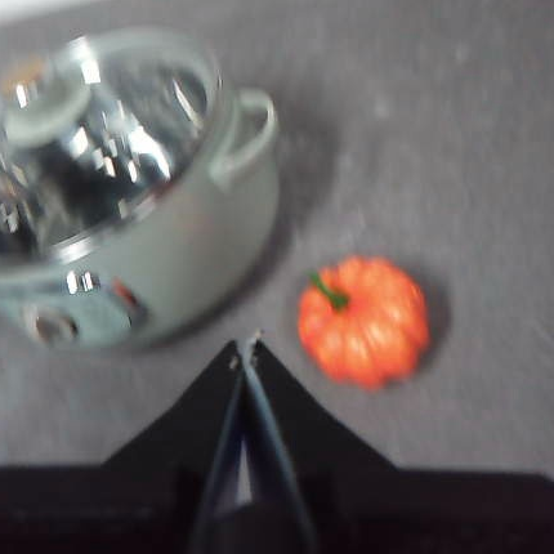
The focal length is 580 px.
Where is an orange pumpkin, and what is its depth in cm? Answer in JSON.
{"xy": [361, 321], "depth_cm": 34.7}
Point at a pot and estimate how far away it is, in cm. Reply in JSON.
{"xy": [107, 196], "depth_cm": 55.6}
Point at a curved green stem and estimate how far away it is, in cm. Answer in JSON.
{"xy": [339, 299], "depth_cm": 35.5}
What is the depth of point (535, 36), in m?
0.50
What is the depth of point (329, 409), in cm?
37.9
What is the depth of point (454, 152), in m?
0.46
